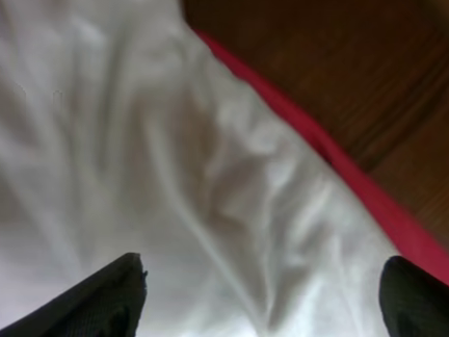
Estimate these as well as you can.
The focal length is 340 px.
whats the distance to the white cloth near (113,151) from the gripper fingers
Answer: 10.1 centimeters
